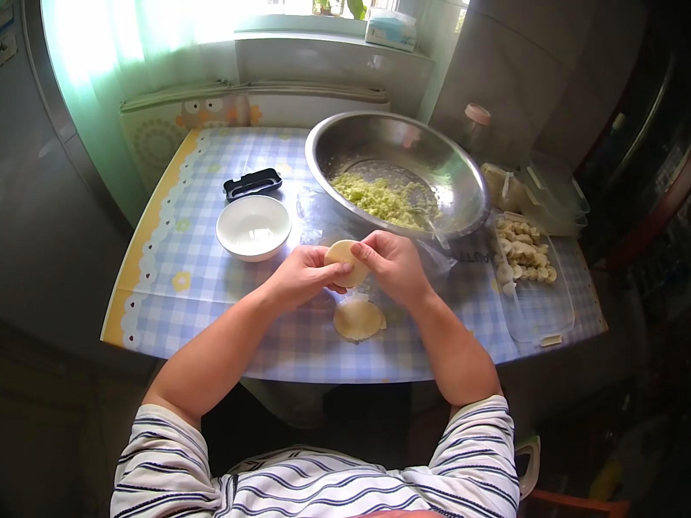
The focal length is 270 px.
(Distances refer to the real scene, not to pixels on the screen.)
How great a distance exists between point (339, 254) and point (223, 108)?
0.521m

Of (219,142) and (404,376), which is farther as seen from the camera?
(219,142)

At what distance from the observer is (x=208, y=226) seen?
16.55 inches

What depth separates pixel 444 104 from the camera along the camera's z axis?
0.548 meters

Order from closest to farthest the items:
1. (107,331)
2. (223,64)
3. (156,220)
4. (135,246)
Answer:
(107,331)
(135,246)
(156,220)
(223,64)

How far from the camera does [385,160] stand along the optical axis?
594 millimetres

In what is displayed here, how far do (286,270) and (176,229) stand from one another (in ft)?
0.843

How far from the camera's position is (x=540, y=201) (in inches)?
21.47

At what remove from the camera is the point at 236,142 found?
554 mm

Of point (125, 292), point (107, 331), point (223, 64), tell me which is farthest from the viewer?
point (223, 64)

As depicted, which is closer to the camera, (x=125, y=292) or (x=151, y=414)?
(x=151, y=414)

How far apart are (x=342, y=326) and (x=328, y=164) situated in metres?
0.327

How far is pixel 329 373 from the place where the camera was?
1.106 ft

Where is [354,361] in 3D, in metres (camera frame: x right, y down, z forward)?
(0.014, 0.142, 0.352)

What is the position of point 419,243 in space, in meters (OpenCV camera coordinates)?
(0.102, -0.021, 0.354)

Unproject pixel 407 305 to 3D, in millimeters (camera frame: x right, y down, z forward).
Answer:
(79, 58, 326)

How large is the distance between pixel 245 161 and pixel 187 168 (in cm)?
13.9

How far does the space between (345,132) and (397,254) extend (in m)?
0.319

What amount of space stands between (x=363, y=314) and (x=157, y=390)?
300mm

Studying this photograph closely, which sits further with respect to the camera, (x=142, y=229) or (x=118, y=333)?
(x=142, y=229)

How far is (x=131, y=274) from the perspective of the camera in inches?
13.37

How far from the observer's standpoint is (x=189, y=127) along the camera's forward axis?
557 millimetres

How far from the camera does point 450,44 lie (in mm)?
436
